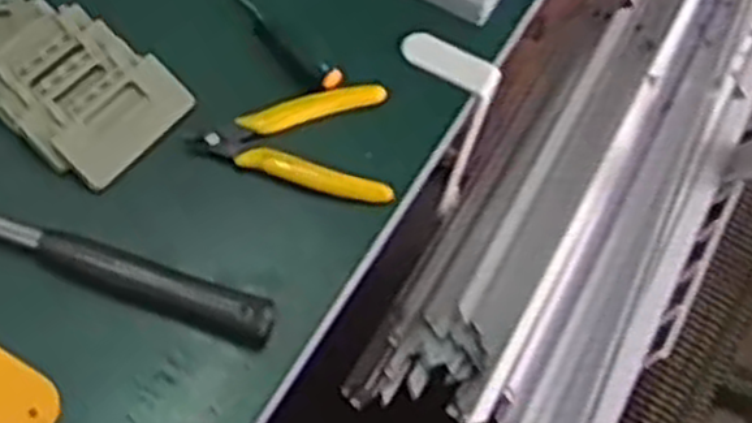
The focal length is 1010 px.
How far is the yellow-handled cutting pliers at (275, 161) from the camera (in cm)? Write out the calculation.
Edge pixels: (191, 144), (395, 196)
True size across the line of sight ~ 12.5 cm
Size in pixels = sqrt((395 - 191)**2 + (196 - 144)**2) = 211 px
Depth = focal length * true size / size in pixels = 1010 * 12.5 / 211 = 59.8 cm
